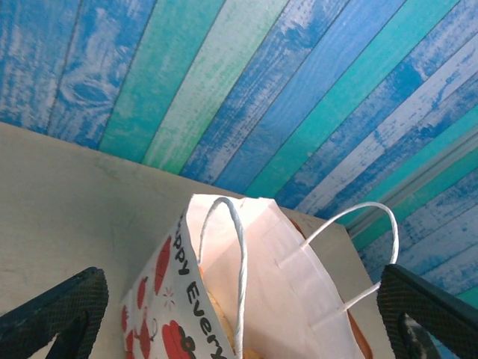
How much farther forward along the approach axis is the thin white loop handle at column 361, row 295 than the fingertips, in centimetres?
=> 12.4 cm
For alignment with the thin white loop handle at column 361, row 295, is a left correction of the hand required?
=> No
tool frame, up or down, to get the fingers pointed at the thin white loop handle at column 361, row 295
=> Down
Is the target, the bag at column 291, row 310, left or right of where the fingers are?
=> Right
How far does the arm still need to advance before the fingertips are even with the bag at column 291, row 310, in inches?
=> 6.1 in
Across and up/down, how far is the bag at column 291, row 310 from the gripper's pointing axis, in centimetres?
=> 5.6 cm to the right; 20.5 cm down
